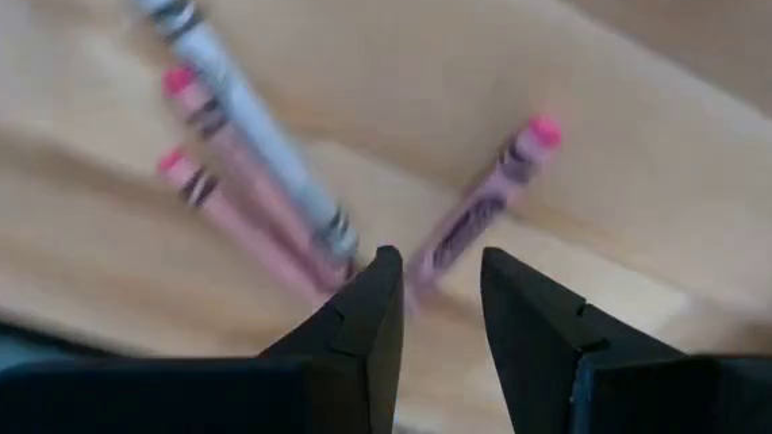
Which object has less sideways clearance from the picture's left border, the separate pink crayon at x=487, y=198 or the pale grey-white crayon at x=238, y=125? Return JSON.

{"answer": "the pale grey-white crayon"}

Would denying that the pale grey-white crayon at x=238, y=125 is to the left of the separate pink crayon at x=487, y=198 be a mistake? Return JSON.

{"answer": "yes"}

